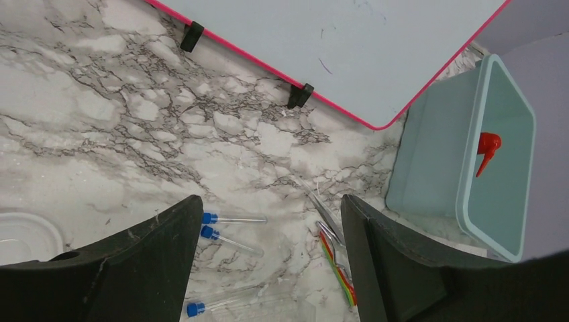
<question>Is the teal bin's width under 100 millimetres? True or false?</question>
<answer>false</answer>
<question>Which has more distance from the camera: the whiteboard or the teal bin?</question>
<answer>When the teal bin and the whiteboard are compared by camera distance, the farther is the teal bin.</answer>
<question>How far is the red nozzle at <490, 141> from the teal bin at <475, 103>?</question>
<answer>Between the red nozzle at <490, 141> and the teal bin at <475, 103>, the distance is 61 millimetres.</answer>
